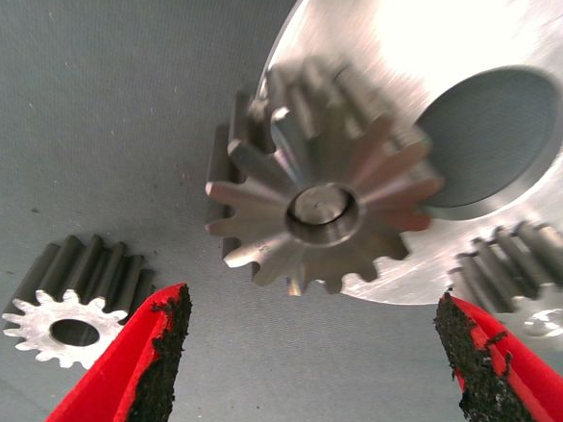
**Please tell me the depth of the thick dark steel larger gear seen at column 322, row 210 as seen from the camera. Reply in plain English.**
The camera is separated from the thick dark steel larger gear seen at column 322, row 210 by 0.088 meters.

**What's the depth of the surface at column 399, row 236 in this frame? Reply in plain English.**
The image puts the surface at column 399, row 236 at a depth of 0.089 meters.

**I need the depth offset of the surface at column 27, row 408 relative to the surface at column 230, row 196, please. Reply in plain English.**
The difference in camera distance, the surface at column 27, row 408 minus the surface at column 230, row 196, is 0.117 meters.

